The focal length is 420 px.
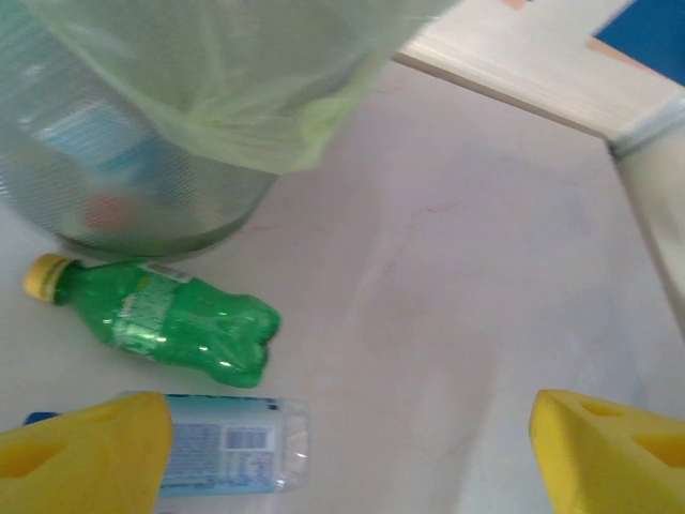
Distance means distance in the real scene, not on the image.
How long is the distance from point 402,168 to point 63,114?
0.380 meters

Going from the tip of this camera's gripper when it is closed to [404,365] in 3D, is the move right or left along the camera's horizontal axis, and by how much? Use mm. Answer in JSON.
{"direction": "right", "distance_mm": 55}

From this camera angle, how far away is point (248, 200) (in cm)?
29.8

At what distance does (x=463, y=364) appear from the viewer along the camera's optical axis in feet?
1.378

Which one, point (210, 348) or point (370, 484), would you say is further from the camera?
point (370, 484)

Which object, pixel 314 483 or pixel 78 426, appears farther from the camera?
pixel 314 483

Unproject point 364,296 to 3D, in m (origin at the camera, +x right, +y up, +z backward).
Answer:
(0.020, -0.038, -0.400)

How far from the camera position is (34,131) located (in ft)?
0.591

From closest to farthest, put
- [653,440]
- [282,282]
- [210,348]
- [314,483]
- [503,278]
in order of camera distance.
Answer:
[653,440] → [210,348] → [314,483] → [282,282] → [503,278]

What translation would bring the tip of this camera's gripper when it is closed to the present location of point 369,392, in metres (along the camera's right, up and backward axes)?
(0.021, -0.082, -0.269)

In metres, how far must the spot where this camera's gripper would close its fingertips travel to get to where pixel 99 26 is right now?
0.122

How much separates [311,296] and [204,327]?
0.419ft

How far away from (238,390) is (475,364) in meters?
0.241

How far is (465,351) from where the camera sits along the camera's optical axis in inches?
16.81

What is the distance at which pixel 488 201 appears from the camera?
54.3 centimetres

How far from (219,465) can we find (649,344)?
602 millimetres

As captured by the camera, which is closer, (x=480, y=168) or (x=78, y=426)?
(x=78, y=426)

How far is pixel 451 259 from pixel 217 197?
0.967 ft

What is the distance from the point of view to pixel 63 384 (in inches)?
10.54

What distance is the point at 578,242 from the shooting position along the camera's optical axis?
0.600 meters

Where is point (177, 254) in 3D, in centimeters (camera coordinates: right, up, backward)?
(-12.8, 0.2, -32.5)

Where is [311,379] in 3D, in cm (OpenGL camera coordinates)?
(-2.6, -10.1, -34.4)

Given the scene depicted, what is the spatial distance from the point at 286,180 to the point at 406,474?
286 mm

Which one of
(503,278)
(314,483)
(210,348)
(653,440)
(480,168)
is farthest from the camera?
(480,168)

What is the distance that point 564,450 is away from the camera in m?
0.081

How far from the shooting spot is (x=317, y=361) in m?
0.353

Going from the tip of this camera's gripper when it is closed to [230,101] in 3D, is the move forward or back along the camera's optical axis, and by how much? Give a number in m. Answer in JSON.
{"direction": "forward", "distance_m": 0.056}
